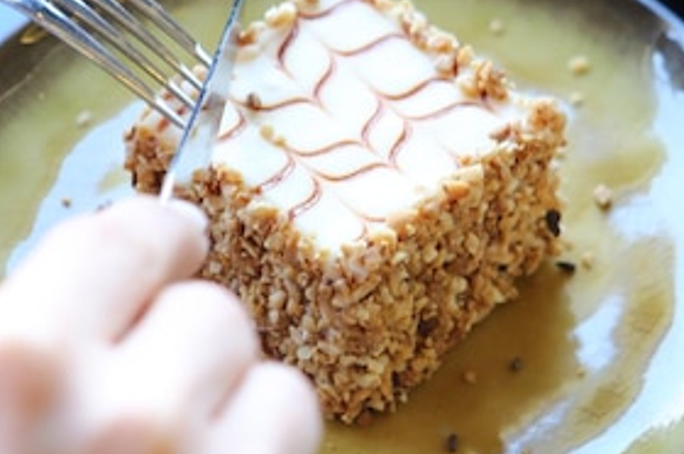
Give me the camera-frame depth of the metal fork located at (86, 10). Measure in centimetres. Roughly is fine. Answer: Around 65 cm.
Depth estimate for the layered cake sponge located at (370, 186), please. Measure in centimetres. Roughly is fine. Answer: The camera is 65 cm from the layered cake sponge located at (370, 186).
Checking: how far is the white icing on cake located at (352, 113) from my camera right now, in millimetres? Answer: 664 mm from the camera.
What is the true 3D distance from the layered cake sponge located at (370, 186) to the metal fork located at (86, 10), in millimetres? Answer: 77 mm
